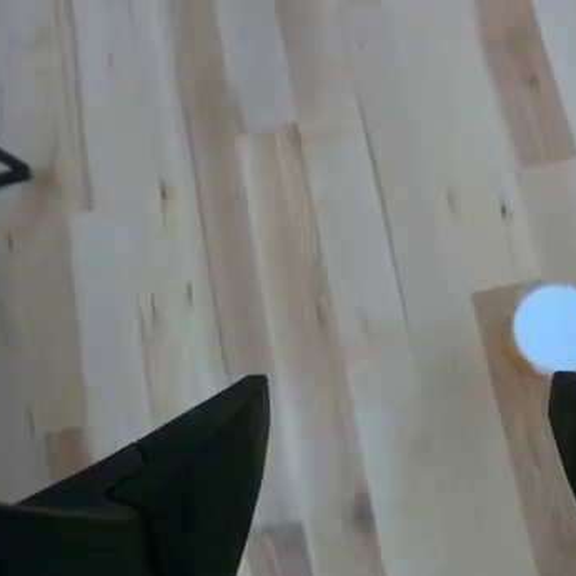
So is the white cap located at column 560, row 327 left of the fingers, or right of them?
right
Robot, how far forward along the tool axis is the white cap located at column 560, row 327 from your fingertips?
approximately 6.1 inches
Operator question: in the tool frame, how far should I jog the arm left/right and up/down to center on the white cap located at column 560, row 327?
3.5 inches right and 1.8 inches down
